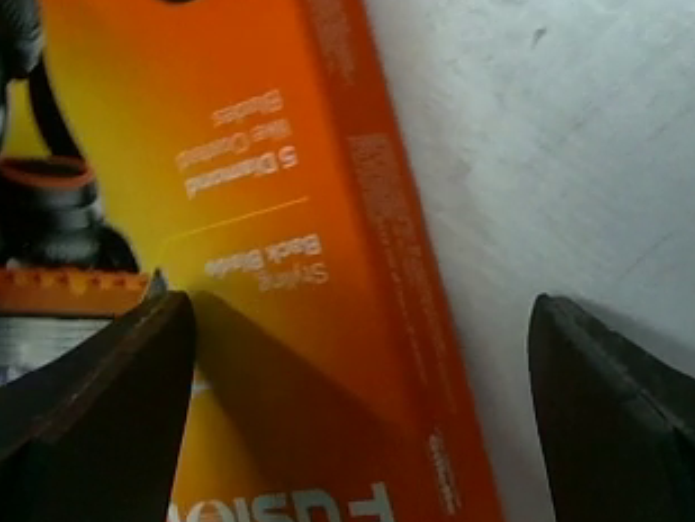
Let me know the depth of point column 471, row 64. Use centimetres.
Roughly 15.2 cm.
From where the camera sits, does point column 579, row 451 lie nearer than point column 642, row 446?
no
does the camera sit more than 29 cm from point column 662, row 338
no
